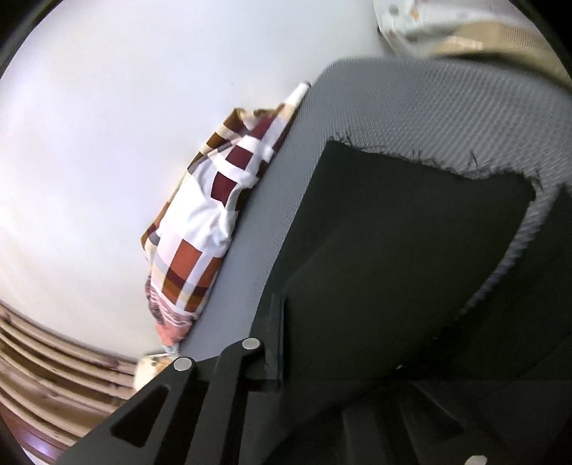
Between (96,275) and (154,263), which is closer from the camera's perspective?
(154,263)

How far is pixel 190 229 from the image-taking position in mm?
401

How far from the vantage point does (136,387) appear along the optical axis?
2.464 feet

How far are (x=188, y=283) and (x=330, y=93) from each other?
439 mm

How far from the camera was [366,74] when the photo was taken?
7.86 inches

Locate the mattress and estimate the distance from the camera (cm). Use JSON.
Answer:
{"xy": [411, 104], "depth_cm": 14.0}

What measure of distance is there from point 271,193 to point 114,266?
62.1 cm

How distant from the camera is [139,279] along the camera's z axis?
0.636 metres

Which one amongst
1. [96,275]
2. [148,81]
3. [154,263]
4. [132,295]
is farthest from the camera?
[132,295]

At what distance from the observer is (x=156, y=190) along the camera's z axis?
475 mm

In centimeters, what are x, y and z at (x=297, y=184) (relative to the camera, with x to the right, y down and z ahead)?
(1.6, -7.4, 27.4)

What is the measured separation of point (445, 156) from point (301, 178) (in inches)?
7.14

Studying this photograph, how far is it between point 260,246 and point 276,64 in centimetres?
38.8

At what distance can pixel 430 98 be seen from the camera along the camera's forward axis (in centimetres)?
12.2

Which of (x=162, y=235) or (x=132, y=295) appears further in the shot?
(x=132, y=295)

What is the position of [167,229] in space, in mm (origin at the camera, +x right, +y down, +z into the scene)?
(-252, -27, 427)

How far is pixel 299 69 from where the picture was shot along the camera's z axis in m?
0.373

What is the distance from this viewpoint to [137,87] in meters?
0.305
